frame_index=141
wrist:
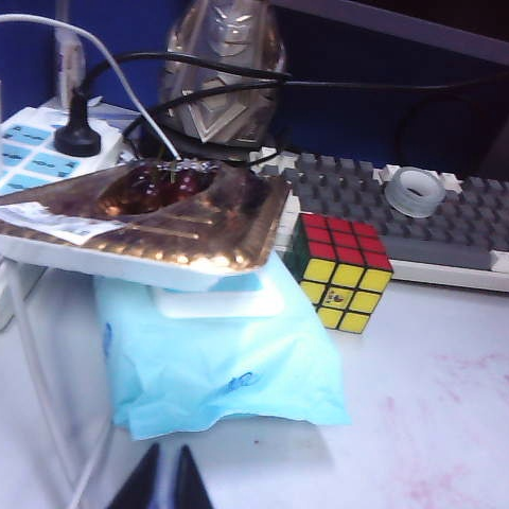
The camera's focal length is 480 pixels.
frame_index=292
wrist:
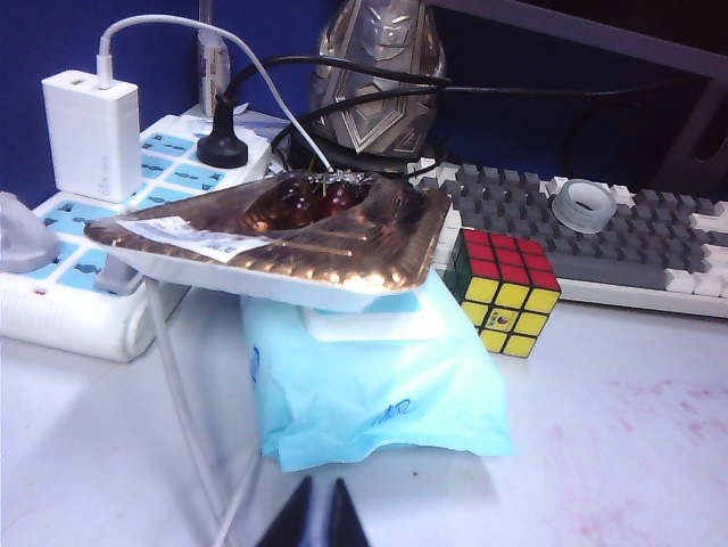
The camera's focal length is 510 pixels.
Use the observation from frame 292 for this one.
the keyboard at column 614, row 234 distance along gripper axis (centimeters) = 32.6
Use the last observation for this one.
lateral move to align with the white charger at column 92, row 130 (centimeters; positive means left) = 15.9
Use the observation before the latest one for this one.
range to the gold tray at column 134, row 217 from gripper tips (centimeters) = 15.6
